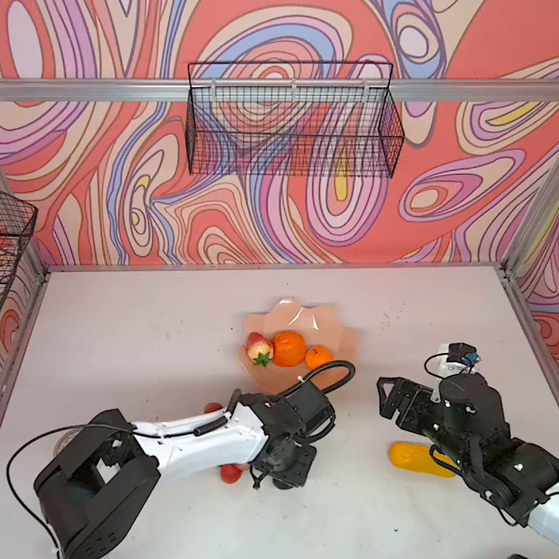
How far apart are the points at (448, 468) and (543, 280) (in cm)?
71.9
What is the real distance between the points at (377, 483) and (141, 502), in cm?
54.4
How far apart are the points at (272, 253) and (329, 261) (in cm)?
15.1
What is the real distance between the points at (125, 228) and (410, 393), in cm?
78.9
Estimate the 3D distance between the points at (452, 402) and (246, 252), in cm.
75.1
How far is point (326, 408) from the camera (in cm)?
71.6
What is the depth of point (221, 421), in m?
0.57
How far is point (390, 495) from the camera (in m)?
0.89
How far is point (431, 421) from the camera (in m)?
0.69
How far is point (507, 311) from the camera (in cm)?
116.4
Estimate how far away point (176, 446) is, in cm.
51.2
